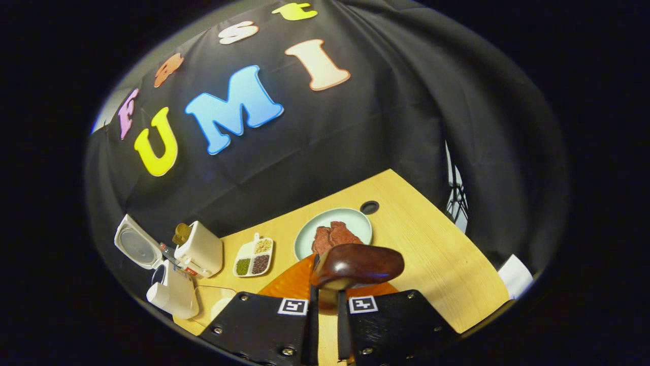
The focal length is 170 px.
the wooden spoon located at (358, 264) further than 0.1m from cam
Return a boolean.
False
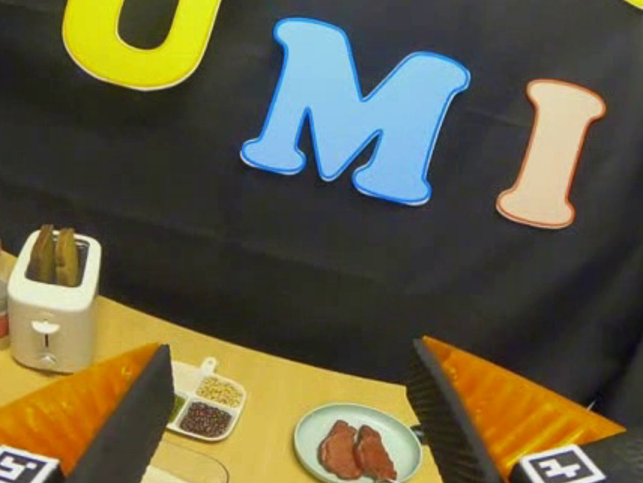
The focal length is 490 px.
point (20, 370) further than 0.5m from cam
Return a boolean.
True
